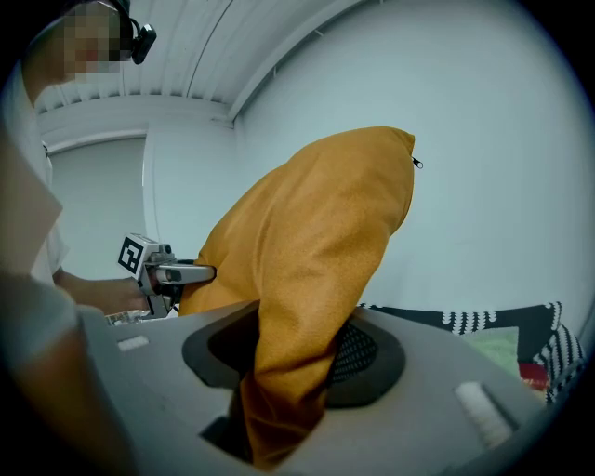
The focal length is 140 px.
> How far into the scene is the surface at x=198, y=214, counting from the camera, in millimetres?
Roughly 1297 mm
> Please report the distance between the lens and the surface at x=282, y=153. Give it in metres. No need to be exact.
Roughly 1.19 m
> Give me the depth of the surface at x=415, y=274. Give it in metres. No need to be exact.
Roughly 0.69 m
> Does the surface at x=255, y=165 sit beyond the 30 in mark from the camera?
Yes
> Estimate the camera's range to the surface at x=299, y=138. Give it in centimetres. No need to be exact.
Roughly 104 cm
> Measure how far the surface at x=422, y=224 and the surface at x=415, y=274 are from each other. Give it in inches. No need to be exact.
Roughly 12 in
